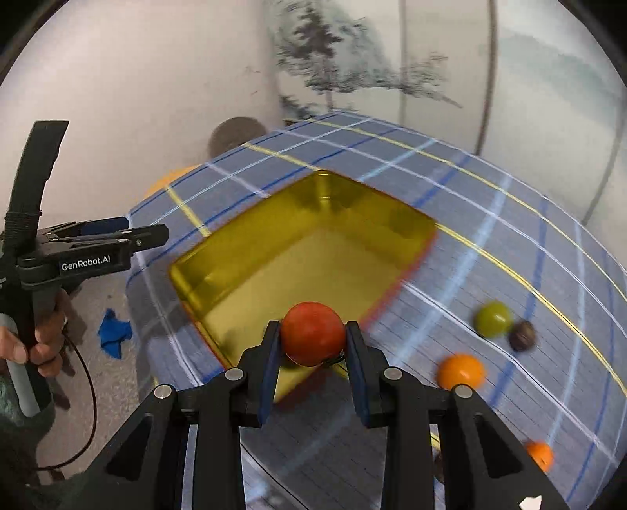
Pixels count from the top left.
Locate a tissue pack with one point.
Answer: No tissue pack visible.
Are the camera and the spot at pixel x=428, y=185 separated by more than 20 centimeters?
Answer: Yes.
